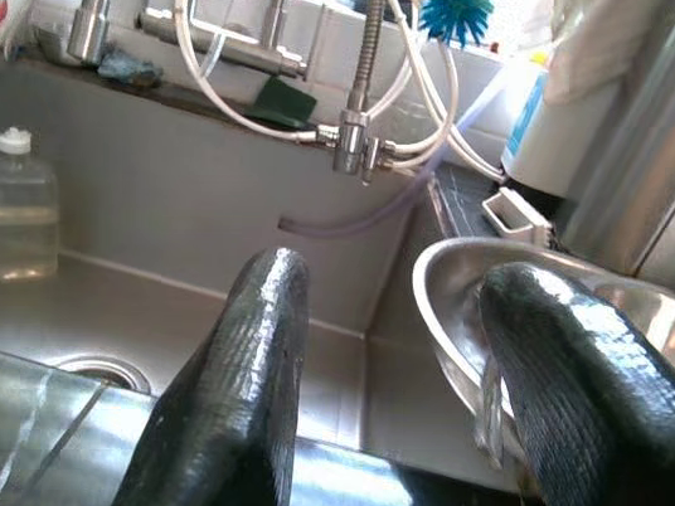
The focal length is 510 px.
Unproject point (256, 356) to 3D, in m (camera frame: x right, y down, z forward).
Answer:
(-0.010, 0.013, 0.064)

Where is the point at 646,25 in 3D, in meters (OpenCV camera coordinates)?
(0.237, -0.175, 0.402)

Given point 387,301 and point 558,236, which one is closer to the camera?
point 558,236

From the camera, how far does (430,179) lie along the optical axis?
52.4 cm

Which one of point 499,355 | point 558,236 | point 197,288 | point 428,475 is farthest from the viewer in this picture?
point 197,288

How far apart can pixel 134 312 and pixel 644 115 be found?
1.702 feet

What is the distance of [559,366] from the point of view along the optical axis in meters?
0.07

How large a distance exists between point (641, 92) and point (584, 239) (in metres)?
0.11

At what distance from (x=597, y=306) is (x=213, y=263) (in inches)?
22.56

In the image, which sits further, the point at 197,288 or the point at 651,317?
the point at 197,288

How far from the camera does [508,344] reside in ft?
0.28

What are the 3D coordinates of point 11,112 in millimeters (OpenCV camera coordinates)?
(-361, -156, 557)

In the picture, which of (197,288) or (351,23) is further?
(197,288)

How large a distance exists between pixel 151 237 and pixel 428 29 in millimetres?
389

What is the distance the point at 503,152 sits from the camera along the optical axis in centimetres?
53.1

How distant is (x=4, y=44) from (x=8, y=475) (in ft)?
1.84

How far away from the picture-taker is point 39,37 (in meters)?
0.54

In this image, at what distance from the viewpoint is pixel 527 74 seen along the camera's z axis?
0.54 m

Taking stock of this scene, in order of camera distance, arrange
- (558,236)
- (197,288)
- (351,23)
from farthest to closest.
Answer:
(197,288), (351,23), (558,236)

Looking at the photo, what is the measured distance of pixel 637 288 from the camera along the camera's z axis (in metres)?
0.26

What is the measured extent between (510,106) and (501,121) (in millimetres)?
17

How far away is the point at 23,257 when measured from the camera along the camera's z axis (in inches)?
21.95

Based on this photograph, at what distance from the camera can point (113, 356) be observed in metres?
0.51
